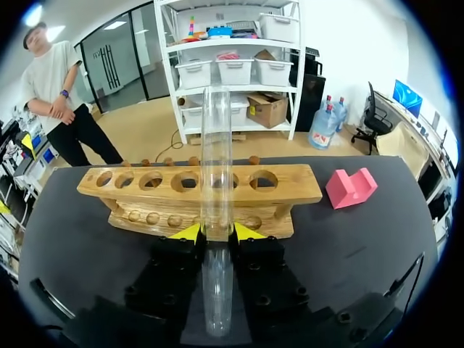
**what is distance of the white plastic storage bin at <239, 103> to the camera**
51.6 inches.

